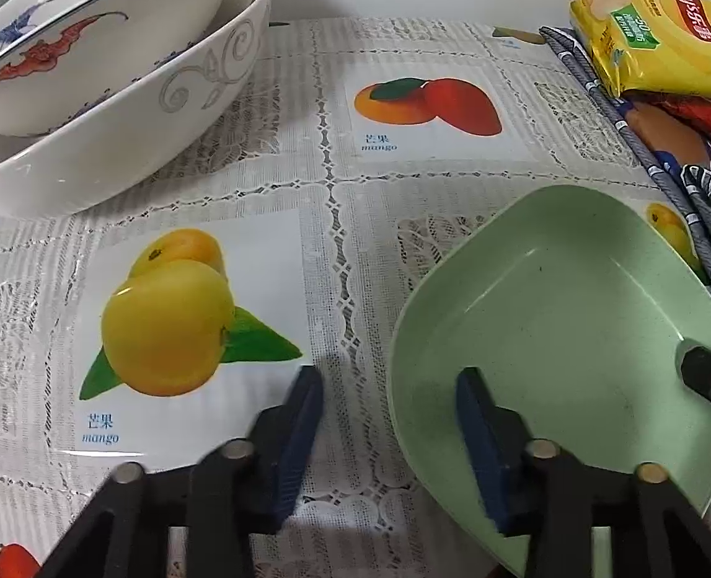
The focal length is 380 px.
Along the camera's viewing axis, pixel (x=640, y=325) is 13.3 centimeters out.
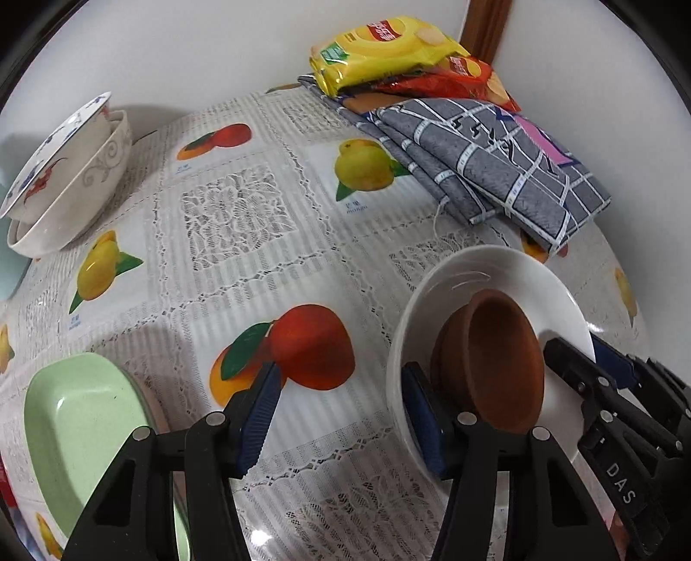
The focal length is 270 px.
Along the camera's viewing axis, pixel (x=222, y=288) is 15.7 centimeters out.
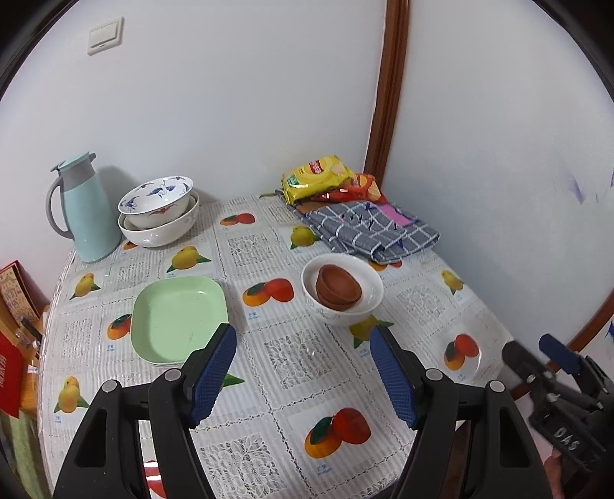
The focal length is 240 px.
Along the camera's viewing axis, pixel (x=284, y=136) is 58.4 centimeters out.
